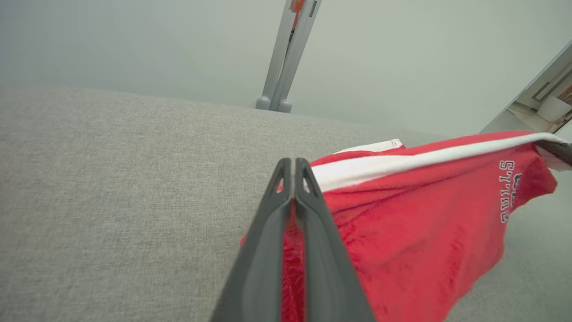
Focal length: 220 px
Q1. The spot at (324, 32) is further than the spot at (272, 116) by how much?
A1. 19.8 cm

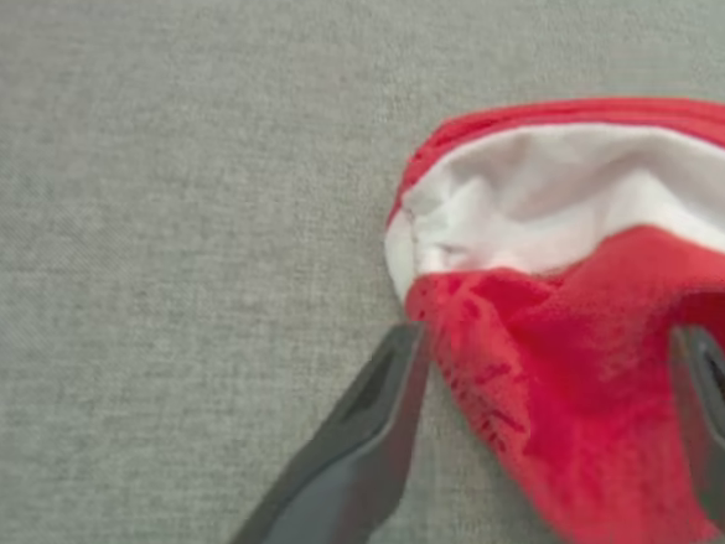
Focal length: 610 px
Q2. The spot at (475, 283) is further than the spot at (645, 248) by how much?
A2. 2.3 cm

